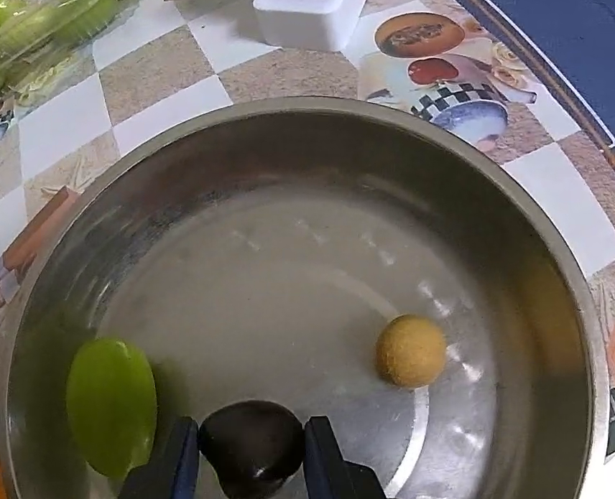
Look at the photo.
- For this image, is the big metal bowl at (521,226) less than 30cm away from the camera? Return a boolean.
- true
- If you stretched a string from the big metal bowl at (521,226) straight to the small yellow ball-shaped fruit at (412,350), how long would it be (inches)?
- 2.4in
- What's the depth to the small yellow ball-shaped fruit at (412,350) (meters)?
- 0.143m
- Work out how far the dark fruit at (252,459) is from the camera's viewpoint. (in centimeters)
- 10.6cm
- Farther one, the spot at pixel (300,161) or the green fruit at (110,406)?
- the spot at pixel (300,161)
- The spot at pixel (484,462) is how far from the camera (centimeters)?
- 14.3cm
